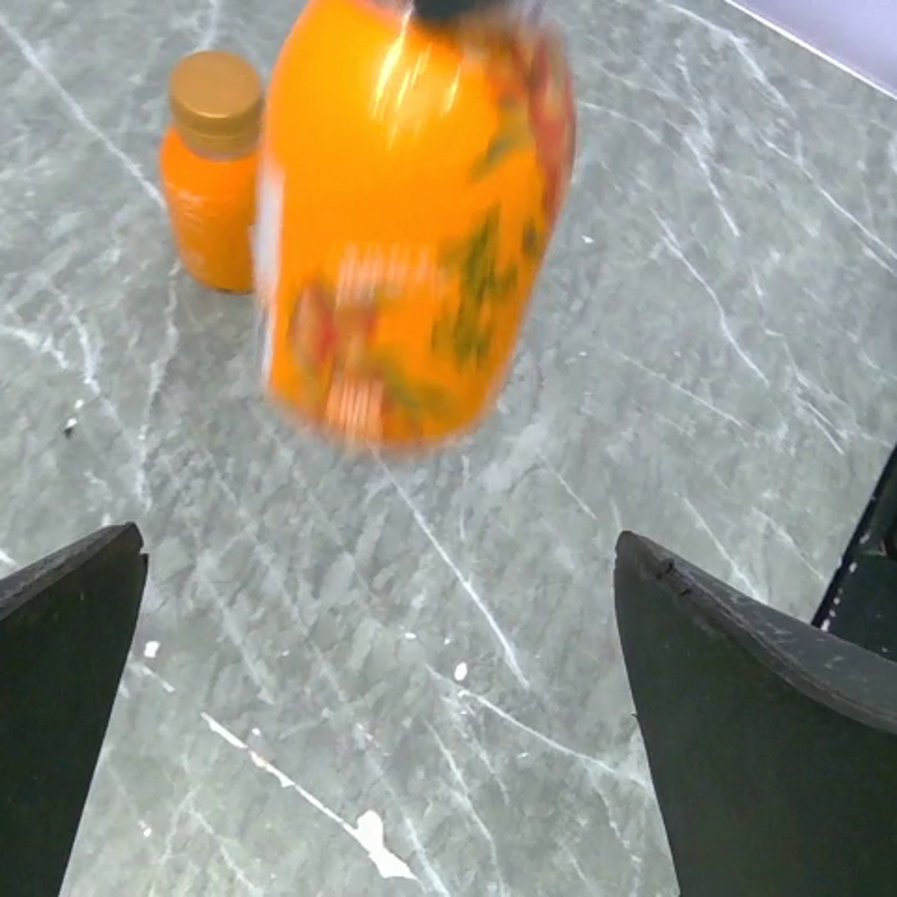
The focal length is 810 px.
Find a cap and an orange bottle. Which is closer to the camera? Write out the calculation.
Cap: pixel (217, 88), depth ≈ 34.2 cm
Orange bottle: pixel (415, 150), depth ≈ 14.8 cm
Comparison: 14.8 < 34.2
Closer to the camera: orange bottle
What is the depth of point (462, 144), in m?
0.15
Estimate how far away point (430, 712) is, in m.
0.37
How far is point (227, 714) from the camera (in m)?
0.36
